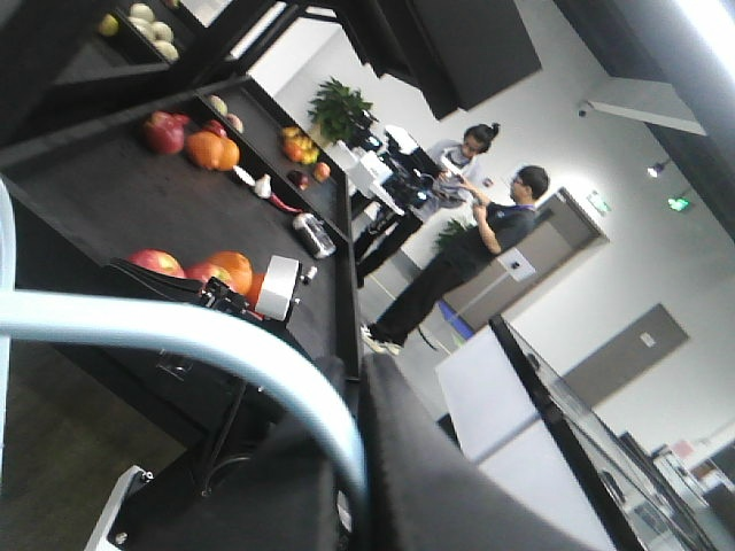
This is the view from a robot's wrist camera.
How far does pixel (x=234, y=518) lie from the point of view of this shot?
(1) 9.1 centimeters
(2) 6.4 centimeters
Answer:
(2) 6.4 centimeters
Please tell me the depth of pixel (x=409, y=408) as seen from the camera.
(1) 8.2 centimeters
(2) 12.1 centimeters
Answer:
(1) 8.2 centimeters
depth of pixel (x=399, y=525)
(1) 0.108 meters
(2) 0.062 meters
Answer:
(2) 0.062 meters
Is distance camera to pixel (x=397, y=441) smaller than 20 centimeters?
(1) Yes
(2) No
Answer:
(1) Yes
